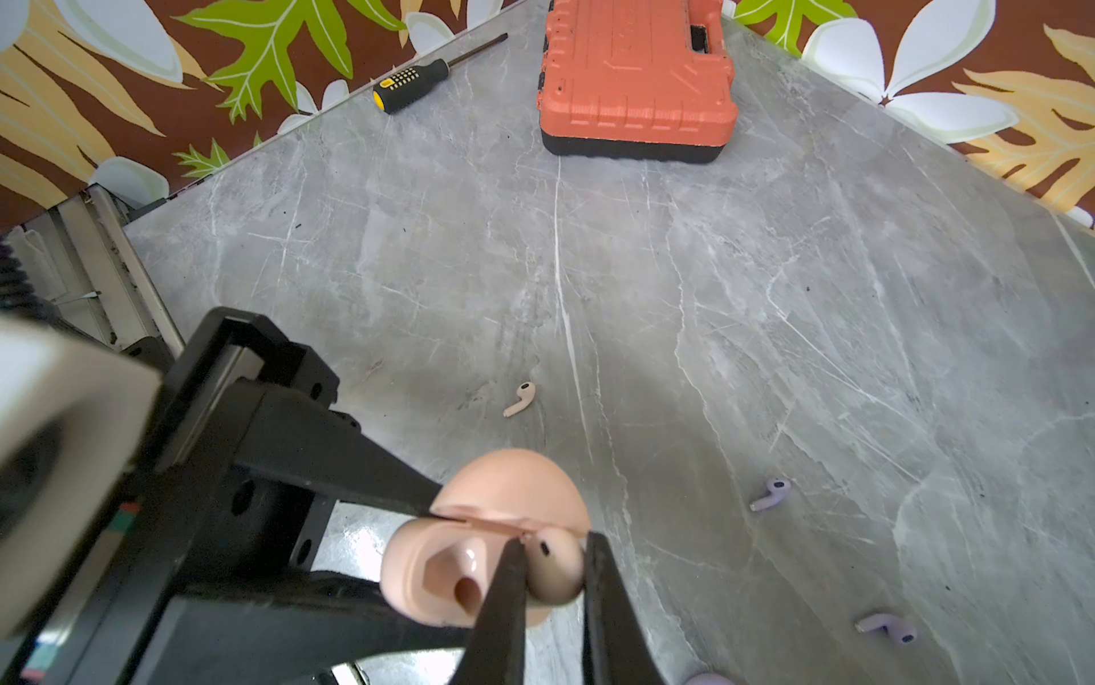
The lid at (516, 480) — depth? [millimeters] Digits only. 97
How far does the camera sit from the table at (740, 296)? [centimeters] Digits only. 35.1
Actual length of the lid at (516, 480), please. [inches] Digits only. 1.4
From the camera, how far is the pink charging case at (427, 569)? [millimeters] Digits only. 91
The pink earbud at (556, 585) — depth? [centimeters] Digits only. 9.0
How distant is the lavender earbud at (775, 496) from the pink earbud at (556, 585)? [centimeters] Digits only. 25.9
